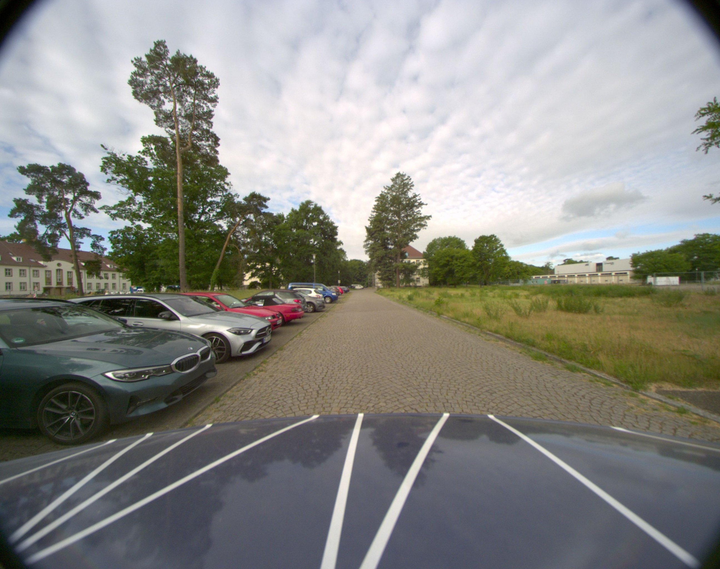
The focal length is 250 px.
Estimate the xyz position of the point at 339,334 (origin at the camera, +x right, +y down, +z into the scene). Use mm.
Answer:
(-771, 1637, 8789)

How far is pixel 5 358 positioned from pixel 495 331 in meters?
9.53

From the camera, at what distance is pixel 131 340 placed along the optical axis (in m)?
3.85

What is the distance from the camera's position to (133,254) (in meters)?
59.4

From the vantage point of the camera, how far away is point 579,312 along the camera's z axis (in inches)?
426

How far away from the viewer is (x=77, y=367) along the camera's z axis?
2.79 metres

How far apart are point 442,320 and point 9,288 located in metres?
115

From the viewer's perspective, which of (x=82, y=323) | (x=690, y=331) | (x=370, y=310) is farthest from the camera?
(x=370, y=310)

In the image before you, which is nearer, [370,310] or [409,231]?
[370,310]

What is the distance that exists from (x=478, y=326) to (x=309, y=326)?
6.60 metres

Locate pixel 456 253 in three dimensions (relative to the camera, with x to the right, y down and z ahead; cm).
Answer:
(2429, -868, 6437)

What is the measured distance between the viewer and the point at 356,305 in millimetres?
20286

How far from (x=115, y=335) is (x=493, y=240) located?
57542 mm

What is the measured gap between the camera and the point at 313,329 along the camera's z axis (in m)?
10.2

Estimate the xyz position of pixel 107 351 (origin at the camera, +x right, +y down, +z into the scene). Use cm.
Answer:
(-323, 82, 322)

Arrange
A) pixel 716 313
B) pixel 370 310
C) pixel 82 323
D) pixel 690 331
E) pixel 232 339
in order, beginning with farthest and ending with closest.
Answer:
pixel 370 310 → pixel 716 313 → pixel 690 331 → pixel 232 339 → pixel 82 323

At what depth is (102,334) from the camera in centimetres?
393

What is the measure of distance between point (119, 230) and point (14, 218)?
2450 cm

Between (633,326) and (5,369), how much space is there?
12737mm

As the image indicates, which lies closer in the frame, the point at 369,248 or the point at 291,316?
the point at 291,316

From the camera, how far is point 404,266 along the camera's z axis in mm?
60322

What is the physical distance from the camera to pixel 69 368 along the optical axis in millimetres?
2671

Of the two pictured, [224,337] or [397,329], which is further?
[397,329]
